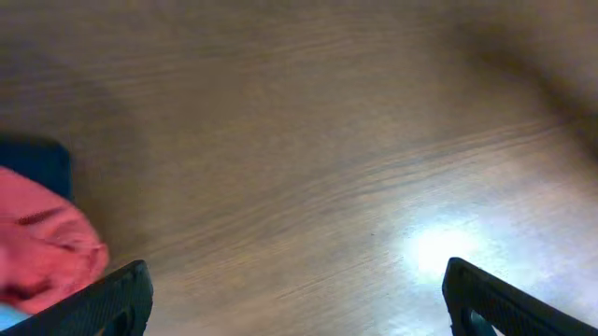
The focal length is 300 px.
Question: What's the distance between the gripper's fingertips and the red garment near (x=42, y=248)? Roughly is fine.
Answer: 8in

